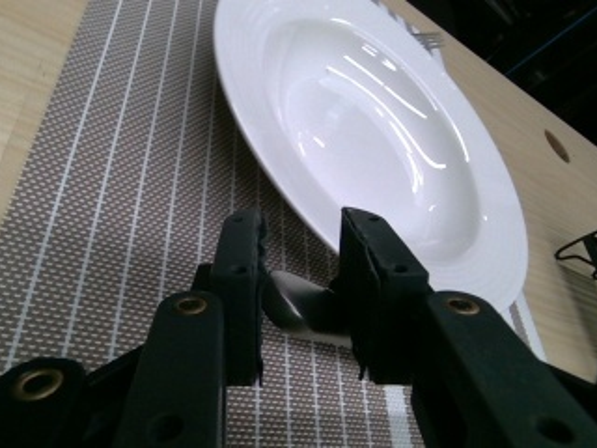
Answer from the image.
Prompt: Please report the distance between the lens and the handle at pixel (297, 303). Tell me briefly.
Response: Estimated at 9 cm.

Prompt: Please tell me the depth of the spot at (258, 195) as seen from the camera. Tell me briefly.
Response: Roughly 18 cm.

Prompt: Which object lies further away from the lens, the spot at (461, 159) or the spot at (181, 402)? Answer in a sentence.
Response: That's the spot at (461, 159).

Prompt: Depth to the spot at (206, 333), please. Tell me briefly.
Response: Somewhere near 6 cm.

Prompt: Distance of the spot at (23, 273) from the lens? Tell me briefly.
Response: Close to 11 cm.

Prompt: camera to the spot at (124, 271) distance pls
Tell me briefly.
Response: Somewhere near 13 cm.

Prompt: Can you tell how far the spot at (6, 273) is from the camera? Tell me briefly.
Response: Estimated at 11 cm.

